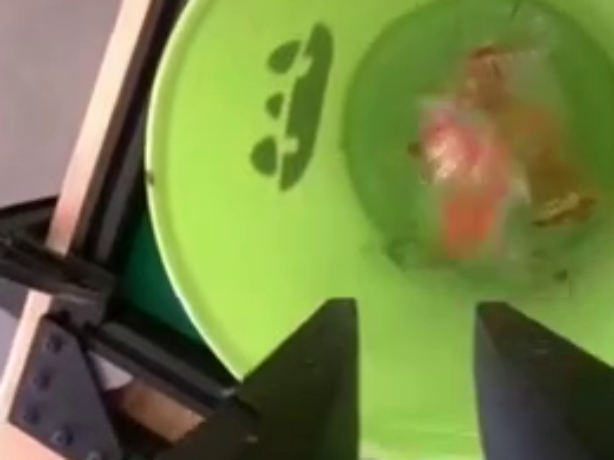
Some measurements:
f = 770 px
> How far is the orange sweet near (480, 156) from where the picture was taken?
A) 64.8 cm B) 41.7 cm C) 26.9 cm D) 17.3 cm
C)
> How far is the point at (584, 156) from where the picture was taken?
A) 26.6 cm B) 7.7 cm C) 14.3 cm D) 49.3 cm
A)
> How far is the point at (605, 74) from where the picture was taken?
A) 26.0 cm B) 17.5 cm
A)
